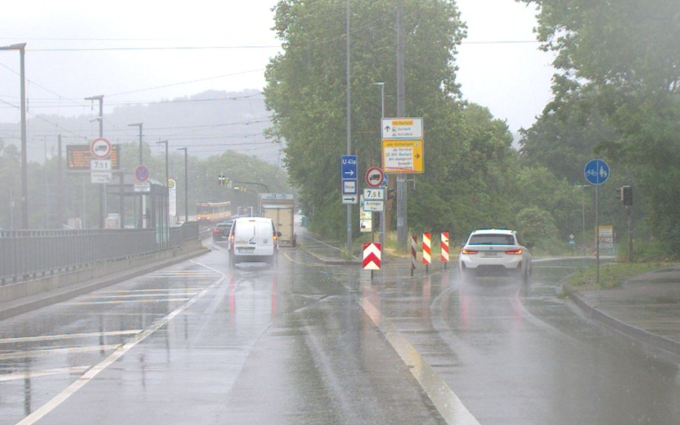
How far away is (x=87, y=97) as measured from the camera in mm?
55615

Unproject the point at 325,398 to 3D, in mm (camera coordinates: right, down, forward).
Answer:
(-398, 5230, 56642)

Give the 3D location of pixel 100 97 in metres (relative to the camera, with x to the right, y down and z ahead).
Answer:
(-6.66, -3.17, 55.70)

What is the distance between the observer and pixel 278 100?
5686cm

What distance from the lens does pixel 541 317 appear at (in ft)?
174

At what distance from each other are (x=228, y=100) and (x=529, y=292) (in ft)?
34.4

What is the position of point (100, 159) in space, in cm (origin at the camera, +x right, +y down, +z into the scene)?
(-669, -148, 5581)

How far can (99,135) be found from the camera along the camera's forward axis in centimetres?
5580

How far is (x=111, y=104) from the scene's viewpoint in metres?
55.7

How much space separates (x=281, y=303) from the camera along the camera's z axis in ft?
231

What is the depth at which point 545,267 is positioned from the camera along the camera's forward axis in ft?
180

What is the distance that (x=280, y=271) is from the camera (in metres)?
70.4

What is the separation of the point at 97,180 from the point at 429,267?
11.0 metres

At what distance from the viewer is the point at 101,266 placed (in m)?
47.7
